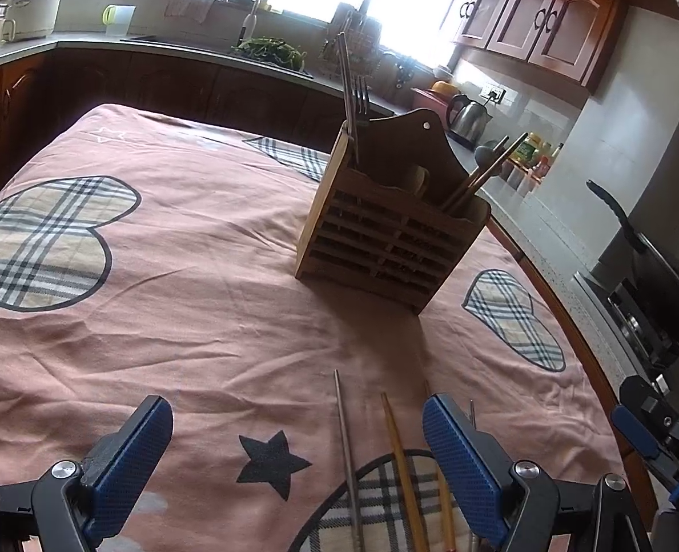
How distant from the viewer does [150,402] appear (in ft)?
0.31

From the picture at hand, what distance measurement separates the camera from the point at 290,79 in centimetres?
117.2

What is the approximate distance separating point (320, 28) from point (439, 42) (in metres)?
0.76

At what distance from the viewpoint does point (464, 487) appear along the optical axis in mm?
79

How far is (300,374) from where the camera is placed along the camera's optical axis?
0.792ft

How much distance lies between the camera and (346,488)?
187 millimetres

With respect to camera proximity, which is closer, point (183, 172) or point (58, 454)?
point (58, 454)

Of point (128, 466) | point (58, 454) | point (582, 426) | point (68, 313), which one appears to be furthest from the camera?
point (582, 426)

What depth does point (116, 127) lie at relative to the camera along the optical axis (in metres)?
0.42

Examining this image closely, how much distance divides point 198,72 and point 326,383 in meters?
1.28

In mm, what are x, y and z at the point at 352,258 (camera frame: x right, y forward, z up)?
(11, 318, 16)

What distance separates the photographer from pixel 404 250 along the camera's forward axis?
31.9 cm

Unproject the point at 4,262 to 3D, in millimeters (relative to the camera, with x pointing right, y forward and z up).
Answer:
(-256, 181, 17)

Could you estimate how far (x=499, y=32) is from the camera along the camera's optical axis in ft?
3.64

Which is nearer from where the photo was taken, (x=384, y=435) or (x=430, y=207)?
(x=384, y=435)

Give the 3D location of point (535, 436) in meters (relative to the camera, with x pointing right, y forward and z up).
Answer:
(0.200, 0.284, -0.151)

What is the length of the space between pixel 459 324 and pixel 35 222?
0.45m

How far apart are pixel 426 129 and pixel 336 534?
0.33m

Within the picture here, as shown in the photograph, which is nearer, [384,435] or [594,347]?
[384,435]

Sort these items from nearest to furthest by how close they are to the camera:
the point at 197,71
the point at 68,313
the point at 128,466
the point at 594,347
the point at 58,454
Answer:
the point at 128,466 < the point at 58,454 < the point at 68,313 < the point at 594,347 < the point at 197,71

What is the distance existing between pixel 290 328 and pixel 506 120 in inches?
64.58

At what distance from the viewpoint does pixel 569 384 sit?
0.39 metres

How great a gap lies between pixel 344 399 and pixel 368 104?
0.25 m
